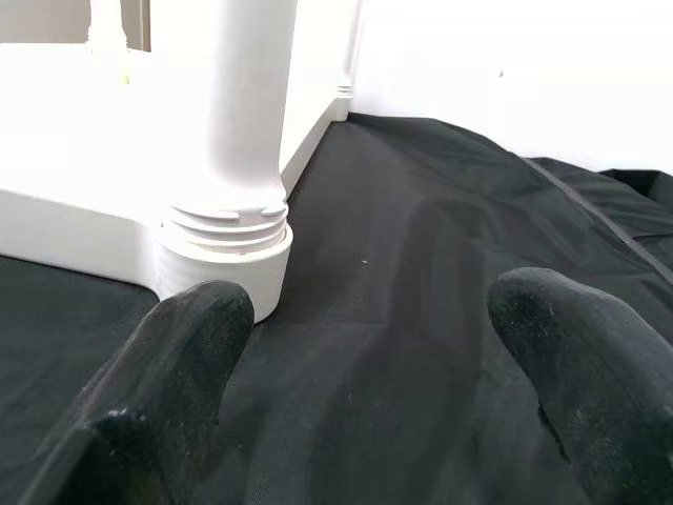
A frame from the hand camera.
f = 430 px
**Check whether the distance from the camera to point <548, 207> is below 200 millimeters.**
No.

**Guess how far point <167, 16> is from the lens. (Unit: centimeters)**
64.1 centimeters.

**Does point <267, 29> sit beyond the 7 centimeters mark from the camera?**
Yes.

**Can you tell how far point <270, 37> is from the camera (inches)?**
5.3 inches.

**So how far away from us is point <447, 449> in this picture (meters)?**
0.137 meters.

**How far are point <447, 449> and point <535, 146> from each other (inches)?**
24.2 inches.

